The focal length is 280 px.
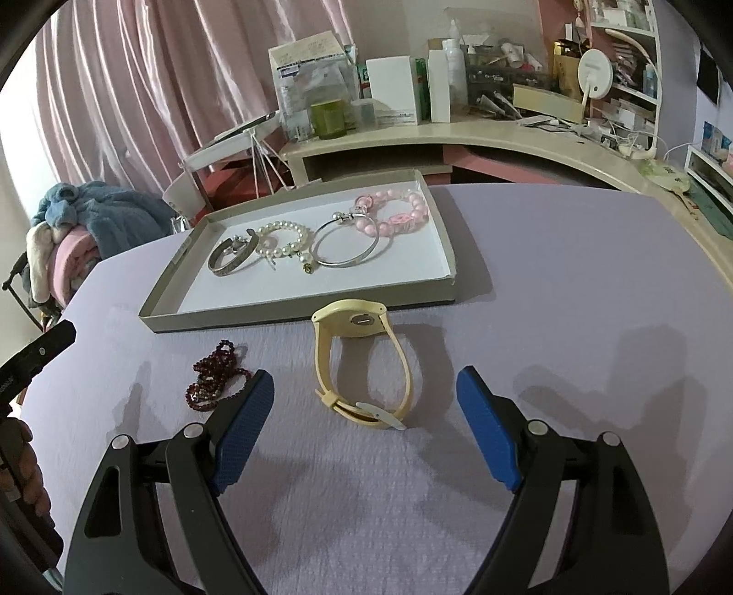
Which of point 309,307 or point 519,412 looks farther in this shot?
point 309,307

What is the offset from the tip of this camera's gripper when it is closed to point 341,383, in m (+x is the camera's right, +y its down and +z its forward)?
(-0.016, 0.018, 0.043)

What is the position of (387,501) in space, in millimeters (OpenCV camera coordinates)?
(11, 105, 118)

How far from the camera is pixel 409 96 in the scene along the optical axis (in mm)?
543

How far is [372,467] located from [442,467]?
37mm

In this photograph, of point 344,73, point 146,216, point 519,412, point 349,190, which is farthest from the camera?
point 146,216

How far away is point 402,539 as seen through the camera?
10.2cm

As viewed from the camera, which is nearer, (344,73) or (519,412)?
(519,412)

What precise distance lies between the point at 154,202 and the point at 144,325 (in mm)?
1036

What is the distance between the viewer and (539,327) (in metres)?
0.17

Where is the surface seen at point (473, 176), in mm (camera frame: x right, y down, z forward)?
(267, -300, 617)

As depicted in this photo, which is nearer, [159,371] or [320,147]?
[159,371]

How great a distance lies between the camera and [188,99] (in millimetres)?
661

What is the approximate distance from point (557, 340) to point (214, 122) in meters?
1.15

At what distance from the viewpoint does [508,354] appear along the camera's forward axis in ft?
0.53

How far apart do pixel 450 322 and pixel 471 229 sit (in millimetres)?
116

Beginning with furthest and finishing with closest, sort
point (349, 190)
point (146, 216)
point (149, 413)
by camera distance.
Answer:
point (146, 216) > point (349, 190) > point (149, 413)

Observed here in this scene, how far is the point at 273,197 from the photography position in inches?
13.07

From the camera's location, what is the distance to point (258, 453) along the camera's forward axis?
0.478 feet

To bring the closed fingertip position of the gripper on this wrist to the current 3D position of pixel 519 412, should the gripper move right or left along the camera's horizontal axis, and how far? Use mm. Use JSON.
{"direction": "right", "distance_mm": 50}

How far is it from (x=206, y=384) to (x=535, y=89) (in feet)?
3.13

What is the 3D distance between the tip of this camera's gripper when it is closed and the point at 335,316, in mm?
50

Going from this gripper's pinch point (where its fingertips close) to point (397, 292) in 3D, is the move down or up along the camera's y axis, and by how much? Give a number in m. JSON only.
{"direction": "up", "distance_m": 0.040}

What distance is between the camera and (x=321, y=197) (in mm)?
330

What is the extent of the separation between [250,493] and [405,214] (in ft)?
0.87

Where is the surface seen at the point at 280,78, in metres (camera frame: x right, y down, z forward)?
(-0.228, -0.585, 0.562)

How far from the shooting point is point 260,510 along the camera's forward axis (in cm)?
12.0
